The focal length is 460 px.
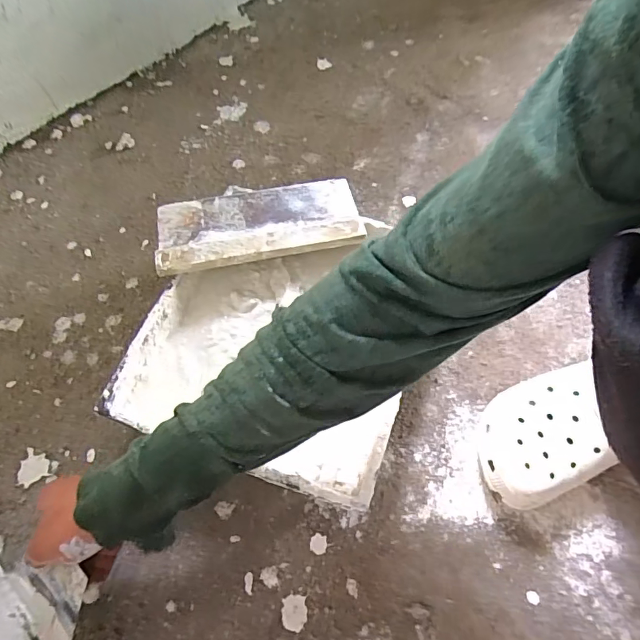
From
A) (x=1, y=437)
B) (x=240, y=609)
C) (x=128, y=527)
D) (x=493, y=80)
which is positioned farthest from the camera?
(x=493, y=80)

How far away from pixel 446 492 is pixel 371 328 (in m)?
0.265

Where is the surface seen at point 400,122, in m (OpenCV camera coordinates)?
(0.135, -0.334, 0.772)

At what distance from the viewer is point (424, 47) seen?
87.3 centimetres

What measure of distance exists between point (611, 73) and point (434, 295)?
133 mm

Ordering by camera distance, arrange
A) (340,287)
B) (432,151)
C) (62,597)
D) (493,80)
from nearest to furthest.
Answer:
(340,287), (62,597), (432,151), (493,80)

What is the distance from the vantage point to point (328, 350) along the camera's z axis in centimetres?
31.2

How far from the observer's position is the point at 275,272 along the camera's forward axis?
0.572m

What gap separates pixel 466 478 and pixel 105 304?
493 mm

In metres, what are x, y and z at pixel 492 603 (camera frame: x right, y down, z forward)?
(0.164, 0.268, 0.432)

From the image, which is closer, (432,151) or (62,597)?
(62,597)

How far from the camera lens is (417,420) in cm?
52.0

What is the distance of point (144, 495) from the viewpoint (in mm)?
340

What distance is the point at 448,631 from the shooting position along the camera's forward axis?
0.422 metres

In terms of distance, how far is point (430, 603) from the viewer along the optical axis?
1.422 feet

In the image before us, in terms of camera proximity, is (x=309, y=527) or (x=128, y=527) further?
(x=309, y=527)

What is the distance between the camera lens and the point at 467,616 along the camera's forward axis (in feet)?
1.402

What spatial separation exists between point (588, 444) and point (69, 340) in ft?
1.979

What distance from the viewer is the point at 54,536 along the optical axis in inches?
13.52

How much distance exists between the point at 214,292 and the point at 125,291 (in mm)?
143

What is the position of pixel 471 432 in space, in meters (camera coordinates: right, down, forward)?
(0.169, 0.126, 0.509)

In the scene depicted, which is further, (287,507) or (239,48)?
(239,48)

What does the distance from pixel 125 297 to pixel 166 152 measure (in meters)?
0.278
